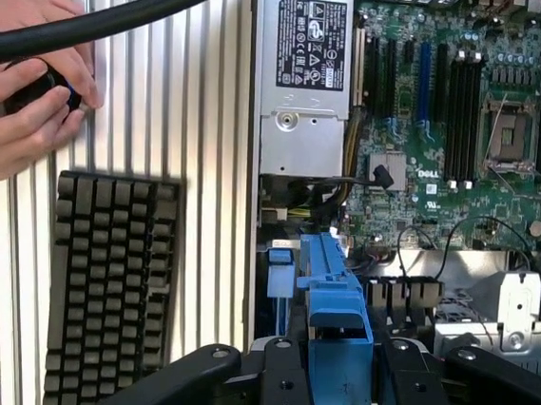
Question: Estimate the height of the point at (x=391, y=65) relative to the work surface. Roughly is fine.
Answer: approx. 3 cm

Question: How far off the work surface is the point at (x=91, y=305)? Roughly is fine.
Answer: approx. 3 cm

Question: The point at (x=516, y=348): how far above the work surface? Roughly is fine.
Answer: approx. 9 cm

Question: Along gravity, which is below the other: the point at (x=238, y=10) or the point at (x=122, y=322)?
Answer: the point at (x=238, y=10)

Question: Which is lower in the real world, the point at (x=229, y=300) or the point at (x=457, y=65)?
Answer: the point at (x=229, y=300)

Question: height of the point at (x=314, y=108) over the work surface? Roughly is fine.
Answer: approx. 17 cm

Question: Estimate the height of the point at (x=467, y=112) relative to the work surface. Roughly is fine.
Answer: approx. 2 cm

